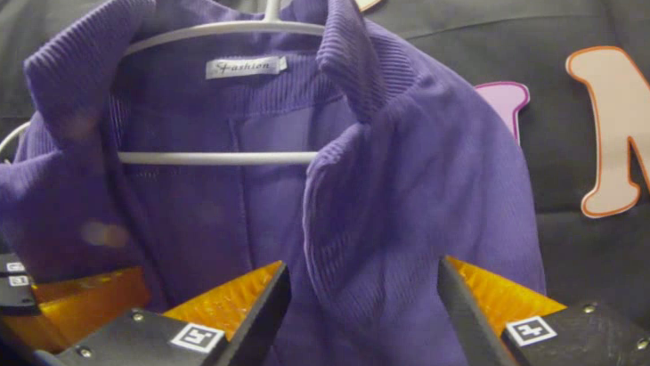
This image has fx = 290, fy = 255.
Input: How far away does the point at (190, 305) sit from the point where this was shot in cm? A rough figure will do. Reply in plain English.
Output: The point at (190, 305) is at a depth of 10 centimetres.
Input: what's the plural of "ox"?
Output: Oxen
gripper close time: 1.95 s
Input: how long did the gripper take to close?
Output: The gripper took 1.95 s to close.
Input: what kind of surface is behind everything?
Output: Dark, black-looking fabric or sheet
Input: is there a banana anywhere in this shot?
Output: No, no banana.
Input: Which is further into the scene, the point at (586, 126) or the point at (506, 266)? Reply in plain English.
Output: From the camera's viewpoint, the farther of the point at (586, 126) and the point at (506, 266) is the point at (586, 126).
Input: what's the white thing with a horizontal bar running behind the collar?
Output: It's a clothes hanger.
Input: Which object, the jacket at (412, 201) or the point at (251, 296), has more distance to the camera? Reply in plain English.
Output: In terms of distance to the camera, between the jacket at (412, 201) and the point at (251, 296) the larger belongs to the jacket at (412, 201).
